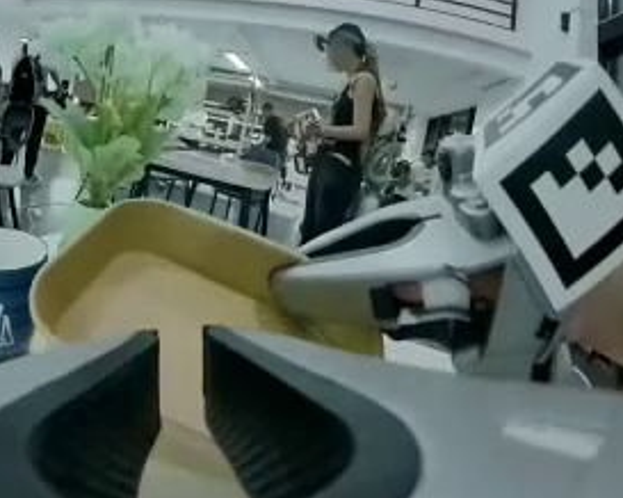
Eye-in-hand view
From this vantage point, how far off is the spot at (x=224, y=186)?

59.8 inches.

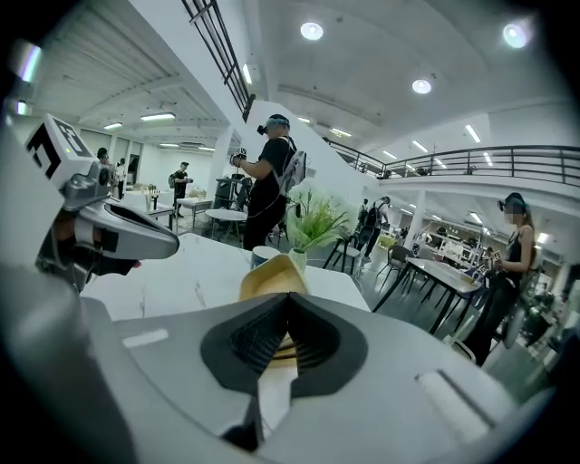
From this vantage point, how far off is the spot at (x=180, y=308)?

8.0 inches.

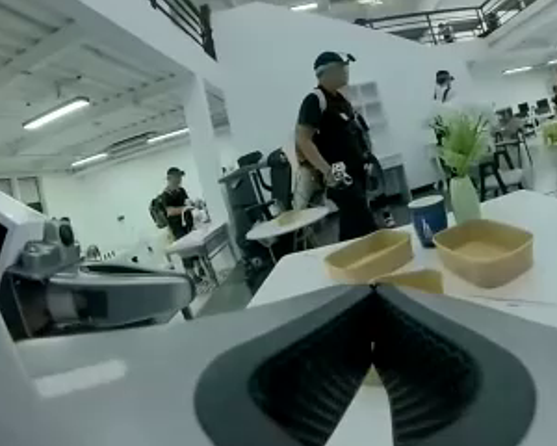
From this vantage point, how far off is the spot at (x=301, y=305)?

4.0 inches.

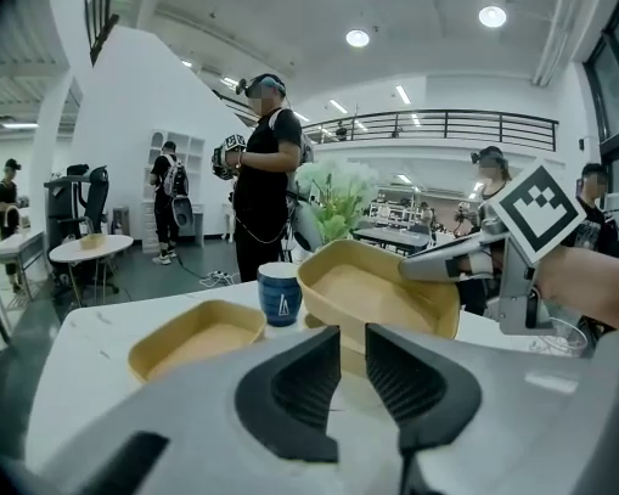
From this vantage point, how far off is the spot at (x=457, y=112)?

102.7 inches.

